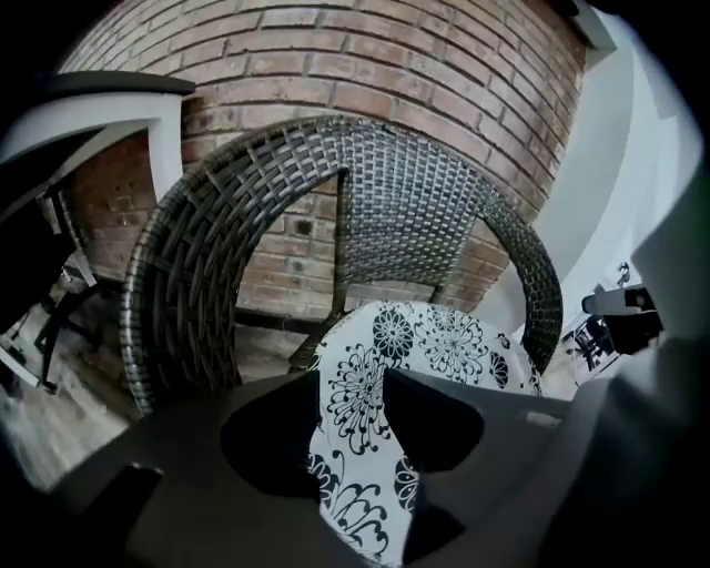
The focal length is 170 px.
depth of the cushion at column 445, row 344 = 26.9 centimetres
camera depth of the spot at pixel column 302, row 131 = 13.4 centimetres
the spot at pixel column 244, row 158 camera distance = 9.9 centimetres
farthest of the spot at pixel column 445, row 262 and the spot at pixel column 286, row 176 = the spot at pixel column 445, row 262
